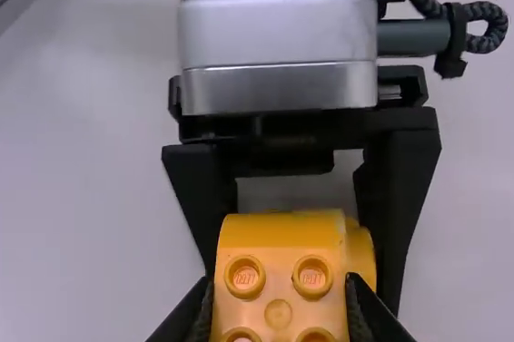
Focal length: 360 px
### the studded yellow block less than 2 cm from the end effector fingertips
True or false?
True.

